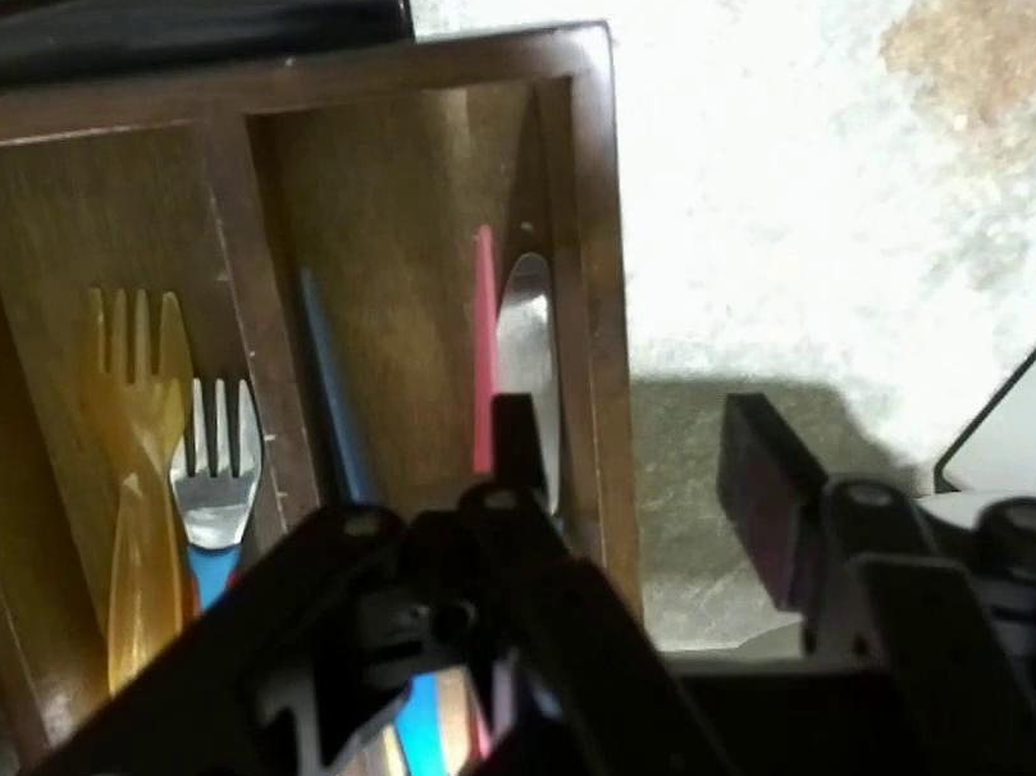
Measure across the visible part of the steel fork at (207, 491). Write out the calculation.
Real size: about 2.1 cm
Edges: (170, 482), (252, 503)
Size in the image = sqrt((252 - 170)^2 + (503 - 482)^2) = 85 px
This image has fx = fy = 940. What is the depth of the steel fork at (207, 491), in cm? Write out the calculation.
Distance from the camera = focal length * real size / size in the image = 940 * 2.1 / 85 = 23.2 cm
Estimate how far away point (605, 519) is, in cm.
21.3
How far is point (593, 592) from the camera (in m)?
0.098
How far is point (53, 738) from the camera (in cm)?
21.9
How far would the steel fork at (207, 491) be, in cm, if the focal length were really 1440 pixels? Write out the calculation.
Distance from the camera = focal length * real size / size in the image = 1440 * 2.1 / 85 = 35.6 cm
